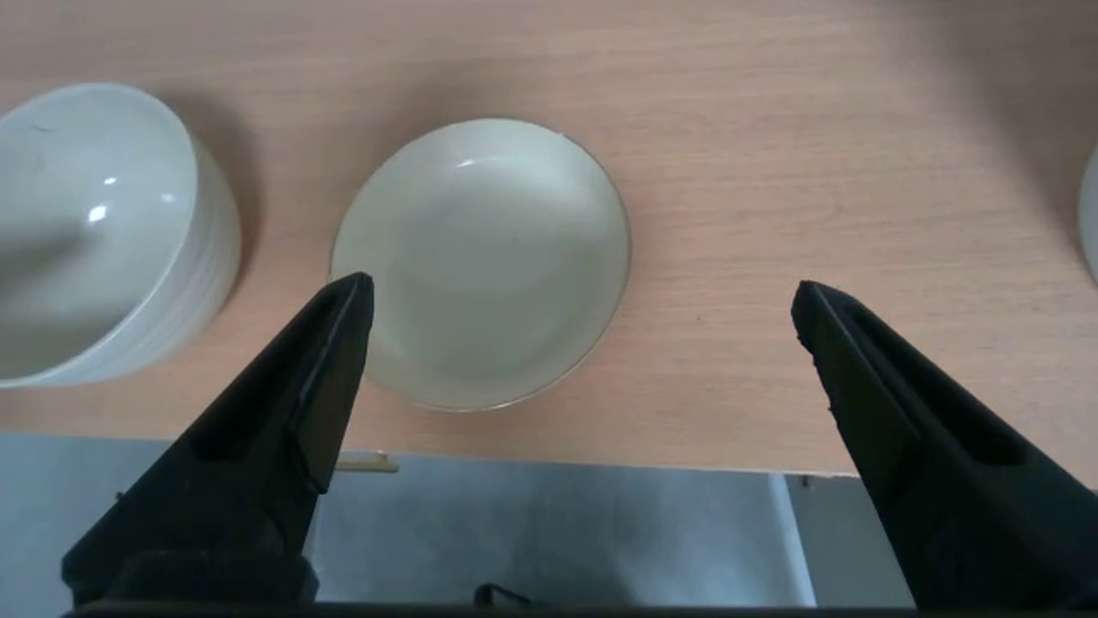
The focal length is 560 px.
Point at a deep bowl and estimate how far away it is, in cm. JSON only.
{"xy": [86, 224], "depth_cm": 31.2}
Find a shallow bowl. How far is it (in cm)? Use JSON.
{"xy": [481, 258], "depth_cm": 27.8}
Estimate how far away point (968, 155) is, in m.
0.257
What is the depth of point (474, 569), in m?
0.968
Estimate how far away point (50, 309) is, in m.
0.288
